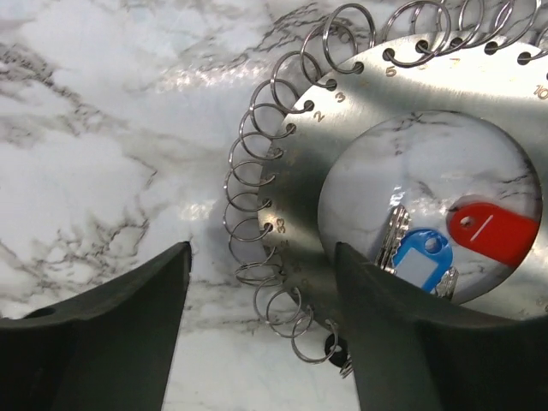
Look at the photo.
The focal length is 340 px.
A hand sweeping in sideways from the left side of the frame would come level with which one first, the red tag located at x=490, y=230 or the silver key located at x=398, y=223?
the silver key
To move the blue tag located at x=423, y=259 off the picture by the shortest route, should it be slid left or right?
right
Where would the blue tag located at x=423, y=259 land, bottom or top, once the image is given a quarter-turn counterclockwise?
top
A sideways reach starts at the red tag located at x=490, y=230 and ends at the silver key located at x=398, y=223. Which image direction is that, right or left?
left
